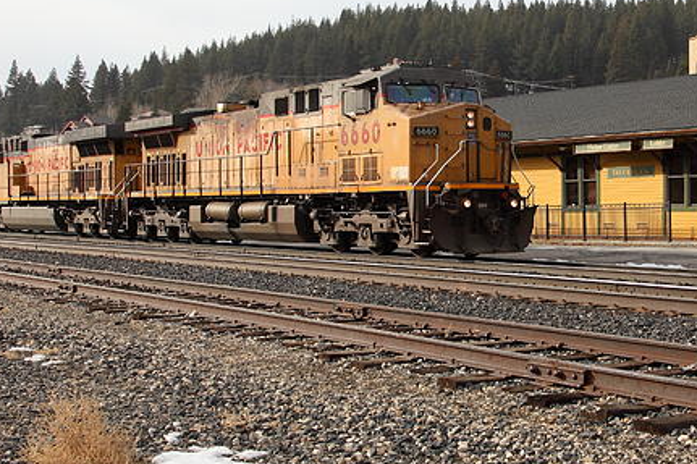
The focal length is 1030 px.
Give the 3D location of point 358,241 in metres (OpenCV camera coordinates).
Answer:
(0.22, 0.20, 21.93)

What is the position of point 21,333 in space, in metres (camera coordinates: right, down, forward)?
(-3.46, 1.09, 11.62)

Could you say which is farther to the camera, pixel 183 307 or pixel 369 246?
pixel 369 246

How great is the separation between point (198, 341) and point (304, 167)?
39.3 feet

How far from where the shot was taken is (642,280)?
15.2 m

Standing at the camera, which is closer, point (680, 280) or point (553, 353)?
point (553, 353)

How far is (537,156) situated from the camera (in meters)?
31.9

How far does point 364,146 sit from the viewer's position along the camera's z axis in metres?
20.2

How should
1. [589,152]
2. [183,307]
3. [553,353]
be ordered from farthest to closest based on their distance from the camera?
[589,152], [183,307], [553,353]

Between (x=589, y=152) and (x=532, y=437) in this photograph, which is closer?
(x=532, y=437)

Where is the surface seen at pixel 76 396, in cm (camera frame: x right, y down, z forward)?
(-200, 123, 804)

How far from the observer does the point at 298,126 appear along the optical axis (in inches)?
891

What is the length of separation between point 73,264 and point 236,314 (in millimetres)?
10237

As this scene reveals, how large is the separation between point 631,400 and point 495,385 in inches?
45.1

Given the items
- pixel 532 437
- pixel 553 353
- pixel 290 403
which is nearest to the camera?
pixel 532 437

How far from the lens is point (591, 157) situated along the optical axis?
30425 mm

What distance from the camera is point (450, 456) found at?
594 cm

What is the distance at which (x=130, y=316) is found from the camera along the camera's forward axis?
1252 centimetres

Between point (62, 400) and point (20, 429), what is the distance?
0.61 meters

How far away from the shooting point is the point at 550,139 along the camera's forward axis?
29754mm

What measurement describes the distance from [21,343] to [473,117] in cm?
1080

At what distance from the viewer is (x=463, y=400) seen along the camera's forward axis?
7.38 meters

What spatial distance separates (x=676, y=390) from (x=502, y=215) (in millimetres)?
13101
